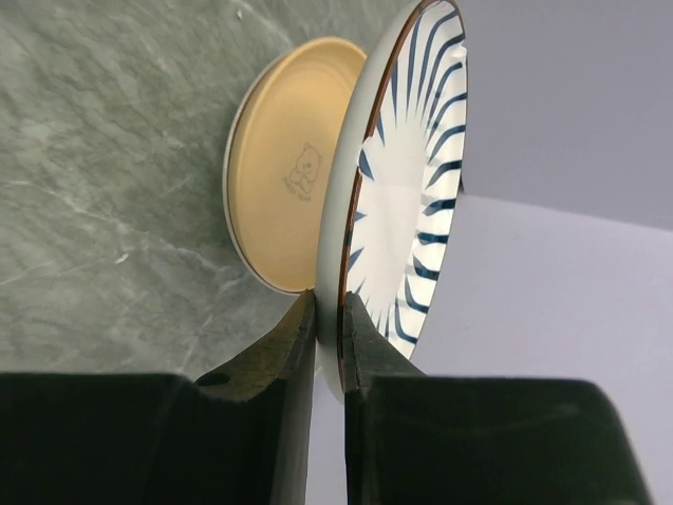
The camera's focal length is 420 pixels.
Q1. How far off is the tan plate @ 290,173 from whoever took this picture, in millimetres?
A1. 334 mm.

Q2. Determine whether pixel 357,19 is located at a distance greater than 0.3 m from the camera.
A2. Yes.

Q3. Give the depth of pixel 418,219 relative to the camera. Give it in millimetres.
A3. 266 mm.

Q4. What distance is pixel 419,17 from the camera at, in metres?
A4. 0.172 m.

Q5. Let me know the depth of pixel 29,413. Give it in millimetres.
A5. 33 mm.

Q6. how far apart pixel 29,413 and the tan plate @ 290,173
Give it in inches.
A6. 12.2 in.

